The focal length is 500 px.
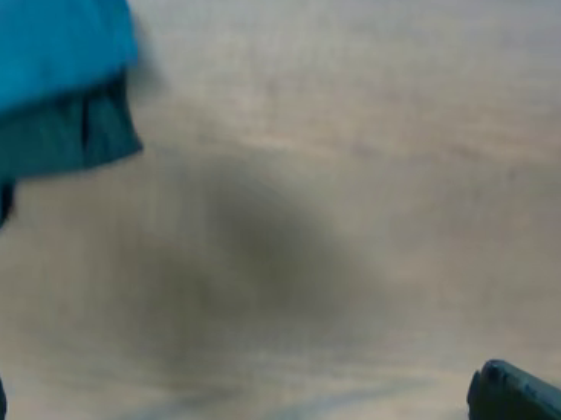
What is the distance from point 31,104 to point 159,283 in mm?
149

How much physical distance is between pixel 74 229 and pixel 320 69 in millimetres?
254

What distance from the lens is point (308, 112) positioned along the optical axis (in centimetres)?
42.8

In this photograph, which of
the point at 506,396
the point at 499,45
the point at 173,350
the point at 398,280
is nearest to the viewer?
the point at 506,396

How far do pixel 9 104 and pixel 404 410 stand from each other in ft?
1.039

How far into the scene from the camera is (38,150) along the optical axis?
12.85 inches

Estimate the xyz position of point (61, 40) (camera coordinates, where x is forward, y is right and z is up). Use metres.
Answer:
(0.305, -0.139, 0.108)

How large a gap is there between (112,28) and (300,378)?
0.259 m

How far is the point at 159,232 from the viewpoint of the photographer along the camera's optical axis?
1.183ft

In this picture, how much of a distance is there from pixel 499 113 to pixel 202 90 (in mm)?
258

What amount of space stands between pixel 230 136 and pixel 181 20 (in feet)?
0.466

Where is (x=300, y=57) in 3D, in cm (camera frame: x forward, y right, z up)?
(45.6, 1.7, 13.9)

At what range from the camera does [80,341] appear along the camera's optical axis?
317mm

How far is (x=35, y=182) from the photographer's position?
0.368 metres

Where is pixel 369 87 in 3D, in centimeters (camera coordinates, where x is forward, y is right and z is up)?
(44.7, 7.7, 10.8)

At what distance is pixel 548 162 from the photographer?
1.406 feet

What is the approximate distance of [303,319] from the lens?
13.48 inches

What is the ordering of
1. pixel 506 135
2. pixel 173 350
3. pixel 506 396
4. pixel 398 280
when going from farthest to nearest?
pixel 506 135
pixel 398 280
pixel 173 350
pixel 506 396

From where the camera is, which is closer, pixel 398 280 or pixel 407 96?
pixel 398 280

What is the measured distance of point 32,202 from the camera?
0.360 m

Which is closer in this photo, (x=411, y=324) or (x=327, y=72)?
(x=411, y=324)

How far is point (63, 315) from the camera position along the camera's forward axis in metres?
0.324

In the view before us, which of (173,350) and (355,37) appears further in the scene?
(355,37)
